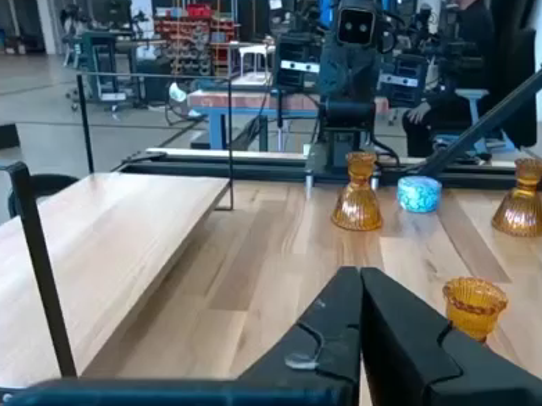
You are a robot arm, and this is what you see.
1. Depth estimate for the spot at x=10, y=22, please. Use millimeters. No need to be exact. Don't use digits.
Four thousand two hundred ninety-three millimetres
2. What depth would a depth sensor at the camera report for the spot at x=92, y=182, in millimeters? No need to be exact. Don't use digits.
Six hundred one millimetres
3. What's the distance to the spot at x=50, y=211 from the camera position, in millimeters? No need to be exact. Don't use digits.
Five hundred fourteen millimetres
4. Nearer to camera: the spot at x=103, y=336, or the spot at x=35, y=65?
The spot at x=103, y=336
